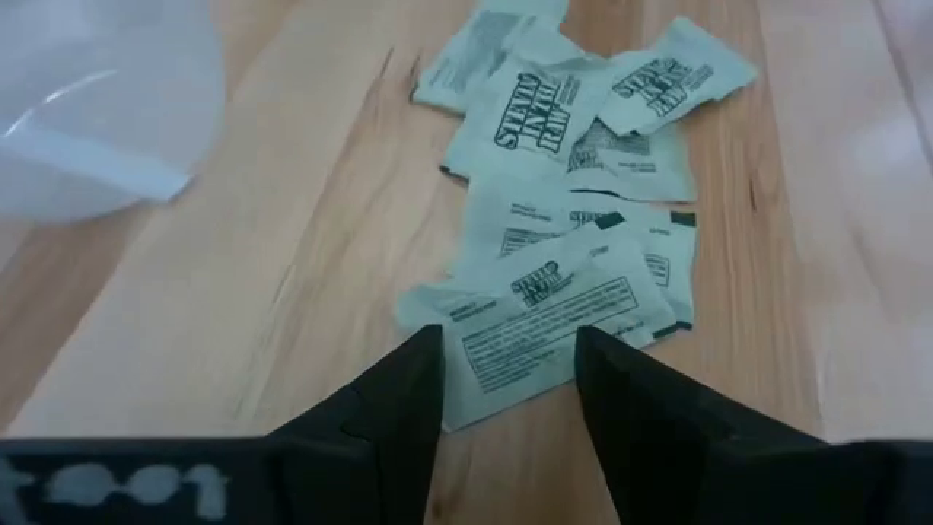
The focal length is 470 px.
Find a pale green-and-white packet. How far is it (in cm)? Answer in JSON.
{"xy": [575, 283], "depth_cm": 11.3}
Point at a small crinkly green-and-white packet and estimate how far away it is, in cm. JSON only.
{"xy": [688, 72], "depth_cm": 15.0}
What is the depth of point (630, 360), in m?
0.09
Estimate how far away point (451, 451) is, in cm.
9.9
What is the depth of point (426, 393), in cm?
8.2
